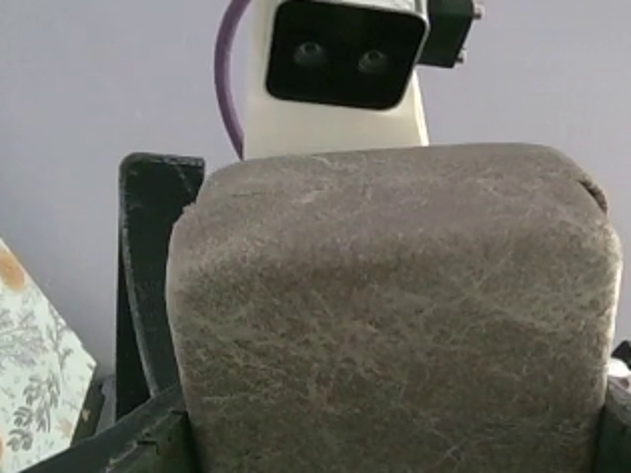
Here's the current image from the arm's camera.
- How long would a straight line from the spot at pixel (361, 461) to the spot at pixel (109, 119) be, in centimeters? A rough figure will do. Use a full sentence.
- Measured in 3D, the distance from the spot at pixel (361, 461) to the spot at pixel (109, 119) is 62 centimeters.
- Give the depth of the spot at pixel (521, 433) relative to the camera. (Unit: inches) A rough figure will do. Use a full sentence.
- The distance between the lens and the spot at pixel (521, 433) is 5 inches.
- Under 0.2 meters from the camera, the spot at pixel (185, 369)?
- yes
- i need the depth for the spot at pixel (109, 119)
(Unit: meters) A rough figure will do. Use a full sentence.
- Relative to the camera, the spot at pixel (109, 119) sits at a depth of 0.69 meters.
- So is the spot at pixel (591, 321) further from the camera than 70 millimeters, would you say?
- yes
